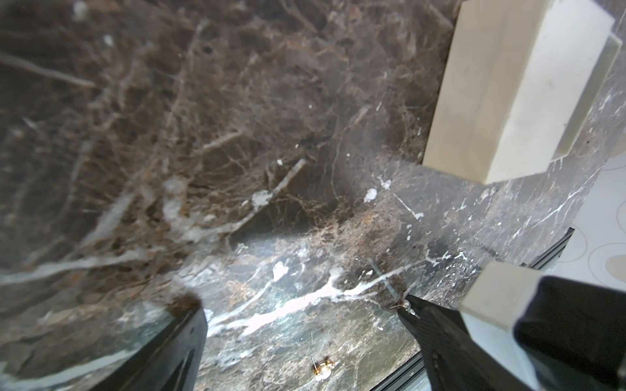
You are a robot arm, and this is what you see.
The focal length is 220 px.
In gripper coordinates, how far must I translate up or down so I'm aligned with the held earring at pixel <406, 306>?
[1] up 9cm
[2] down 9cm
[2]
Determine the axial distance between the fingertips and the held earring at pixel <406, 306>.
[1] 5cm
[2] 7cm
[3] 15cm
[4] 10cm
[2]
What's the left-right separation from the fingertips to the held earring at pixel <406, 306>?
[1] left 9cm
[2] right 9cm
[2]
